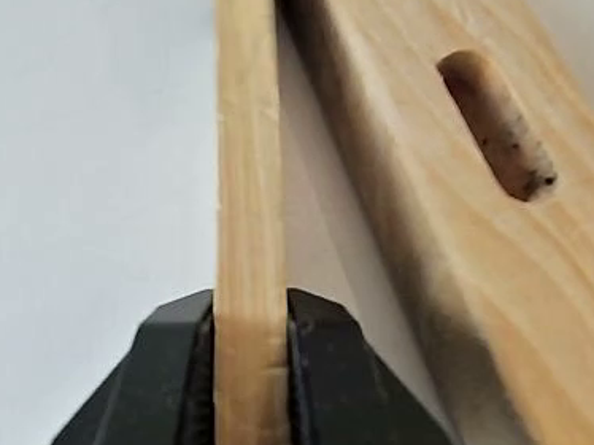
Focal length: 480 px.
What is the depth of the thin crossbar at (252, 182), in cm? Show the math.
Actual span ≈ 1.1 cm
Edges: (217, 183), (281, 182)
Span in pixels = √((281 - 217)² + (183 - 182)²) = 64 px
Distance from the camera = focal length × actual span / span in pixels = 480 × 1.1 / 64 = 8.2 cm
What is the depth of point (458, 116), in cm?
8.6
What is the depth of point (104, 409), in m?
0.06
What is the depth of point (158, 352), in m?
0.07
